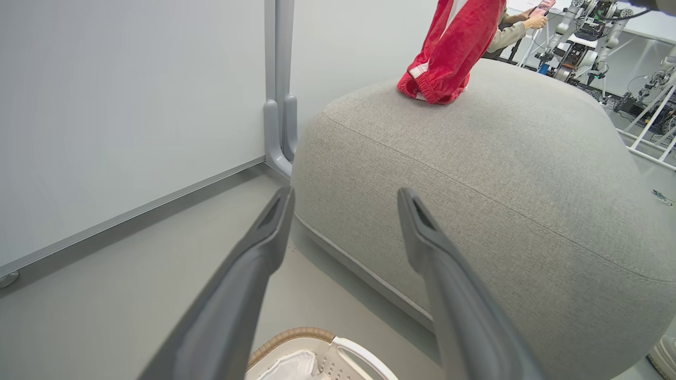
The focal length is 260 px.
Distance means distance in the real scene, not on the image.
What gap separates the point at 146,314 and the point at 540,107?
0.847 m

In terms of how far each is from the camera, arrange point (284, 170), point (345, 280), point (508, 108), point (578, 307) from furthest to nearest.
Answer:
point (284, 170) → point (345, 280) → point (508, 108) → point (578, 307)

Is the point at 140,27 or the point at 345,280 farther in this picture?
the point at 345,280

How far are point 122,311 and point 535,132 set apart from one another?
0.792 meters

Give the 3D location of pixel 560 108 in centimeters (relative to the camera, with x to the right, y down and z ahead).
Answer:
(44.3, -18.4, 49.8)

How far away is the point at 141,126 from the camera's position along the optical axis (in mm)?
481

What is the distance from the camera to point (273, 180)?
2.728 feet

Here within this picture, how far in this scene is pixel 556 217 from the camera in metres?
0.299

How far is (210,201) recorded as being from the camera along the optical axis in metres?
0.708

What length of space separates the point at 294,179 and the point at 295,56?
0.379 metres

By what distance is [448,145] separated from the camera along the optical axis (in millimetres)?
374

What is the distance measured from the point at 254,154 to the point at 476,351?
75.7cm

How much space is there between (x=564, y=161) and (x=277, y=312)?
55.0 cm

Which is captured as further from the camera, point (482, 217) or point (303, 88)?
point (303, 88)

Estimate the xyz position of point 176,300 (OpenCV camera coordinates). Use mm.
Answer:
(-321, 196, 490)

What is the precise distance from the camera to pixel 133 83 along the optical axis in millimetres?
436

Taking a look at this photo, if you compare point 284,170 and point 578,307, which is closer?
point 578,307

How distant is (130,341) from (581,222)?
0.697 meters

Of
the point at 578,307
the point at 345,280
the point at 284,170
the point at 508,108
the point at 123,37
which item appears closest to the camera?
the point at 578,307

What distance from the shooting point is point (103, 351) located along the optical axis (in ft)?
1.315

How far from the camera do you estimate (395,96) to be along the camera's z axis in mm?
478

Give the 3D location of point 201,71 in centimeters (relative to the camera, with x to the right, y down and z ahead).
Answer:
(-28.6, -26.6, 51.5)

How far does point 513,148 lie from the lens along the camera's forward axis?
371 millimetres
